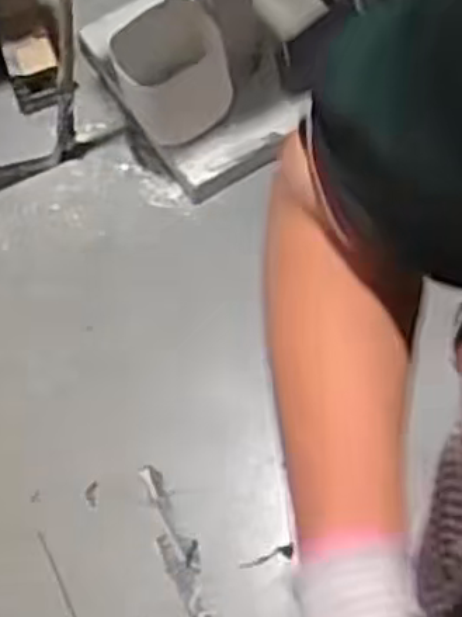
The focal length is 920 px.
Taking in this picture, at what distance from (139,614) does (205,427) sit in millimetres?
290

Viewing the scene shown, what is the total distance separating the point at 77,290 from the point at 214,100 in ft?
1.30

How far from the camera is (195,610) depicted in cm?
134.2

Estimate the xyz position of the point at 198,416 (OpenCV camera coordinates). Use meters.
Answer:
(-0.050, 0.169, 1.473)

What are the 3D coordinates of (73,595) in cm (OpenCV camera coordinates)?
(-21.8, 39.7, 132.8)

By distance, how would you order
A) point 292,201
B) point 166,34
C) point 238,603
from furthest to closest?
point 166,34, point 238,603, point 292,201

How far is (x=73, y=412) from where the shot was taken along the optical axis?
147.4cm

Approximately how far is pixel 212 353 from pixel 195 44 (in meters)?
0.51

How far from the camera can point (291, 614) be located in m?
1.32

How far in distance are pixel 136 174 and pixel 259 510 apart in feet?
2.04

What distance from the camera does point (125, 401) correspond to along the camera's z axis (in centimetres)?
149.1

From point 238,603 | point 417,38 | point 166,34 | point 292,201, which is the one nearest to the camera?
point 417,38

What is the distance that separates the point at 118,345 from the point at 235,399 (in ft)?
0.70

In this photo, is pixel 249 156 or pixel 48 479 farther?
pixel 249 156

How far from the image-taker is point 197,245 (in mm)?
1582

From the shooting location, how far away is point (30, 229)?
1.58 m

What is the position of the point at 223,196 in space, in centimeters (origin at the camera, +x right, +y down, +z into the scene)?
(-1.2, -19.6, 159.1)

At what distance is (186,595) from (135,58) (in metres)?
0.83

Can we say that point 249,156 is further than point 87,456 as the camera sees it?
Yes

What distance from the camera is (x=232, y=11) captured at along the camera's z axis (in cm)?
165.8

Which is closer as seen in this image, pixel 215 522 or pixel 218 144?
pixel 215 522

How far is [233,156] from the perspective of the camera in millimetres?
1586

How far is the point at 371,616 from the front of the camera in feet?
1.12
